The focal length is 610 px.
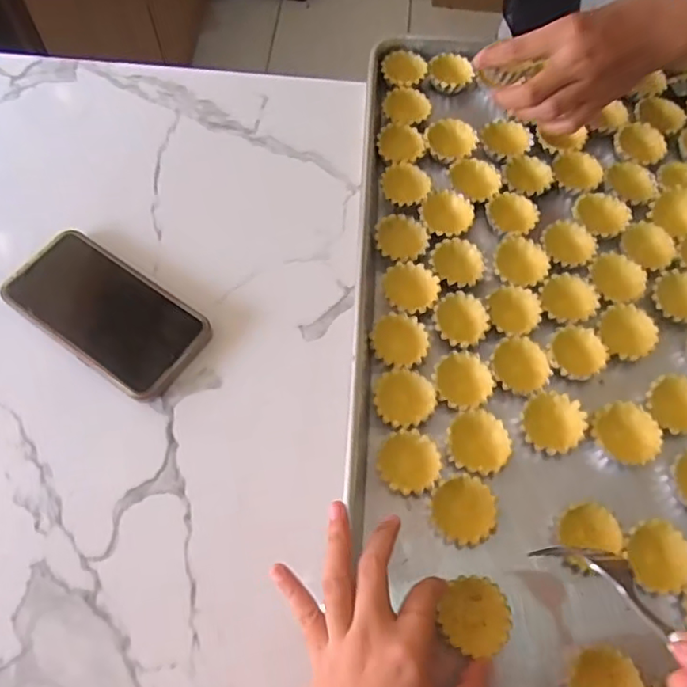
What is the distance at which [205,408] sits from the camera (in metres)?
0.452

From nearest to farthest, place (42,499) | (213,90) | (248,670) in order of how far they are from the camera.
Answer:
1. (248,670)
2. (42,499)
3. (213,90)

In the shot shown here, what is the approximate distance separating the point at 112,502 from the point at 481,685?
0.262 metres

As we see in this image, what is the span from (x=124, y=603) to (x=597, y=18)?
525mm

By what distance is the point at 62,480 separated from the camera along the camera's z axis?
0.427m

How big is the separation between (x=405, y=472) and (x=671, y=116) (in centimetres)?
42.3

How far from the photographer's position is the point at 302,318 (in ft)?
1.588

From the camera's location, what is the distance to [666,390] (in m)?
0.445

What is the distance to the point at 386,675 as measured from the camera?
1.024ft

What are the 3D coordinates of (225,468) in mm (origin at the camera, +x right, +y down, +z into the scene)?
(-84, 88, 432)

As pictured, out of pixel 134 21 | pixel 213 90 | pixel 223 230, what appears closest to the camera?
pixel 223 230

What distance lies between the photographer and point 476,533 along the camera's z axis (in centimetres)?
39.9

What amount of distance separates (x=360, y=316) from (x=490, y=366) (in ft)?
0.336

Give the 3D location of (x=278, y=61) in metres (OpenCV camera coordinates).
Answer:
(-0.190, -0.822, 1.777)

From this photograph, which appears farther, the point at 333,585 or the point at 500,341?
the point at 500,341

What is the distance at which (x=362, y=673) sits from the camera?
1.039 ft

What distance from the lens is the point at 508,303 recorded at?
1.584 ft

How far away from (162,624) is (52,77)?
19.85 inches

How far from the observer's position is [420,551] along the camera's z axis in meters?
0.408

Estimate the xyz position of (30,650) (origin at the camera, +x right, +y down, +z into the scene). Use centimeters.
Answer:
(-19.5, 19.2, 38.0)

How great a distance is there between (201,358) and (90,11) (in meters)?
0.893

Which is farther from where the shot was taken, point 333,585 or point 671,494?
point 671,494

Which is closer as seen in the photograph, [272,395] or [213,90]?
[272,395]
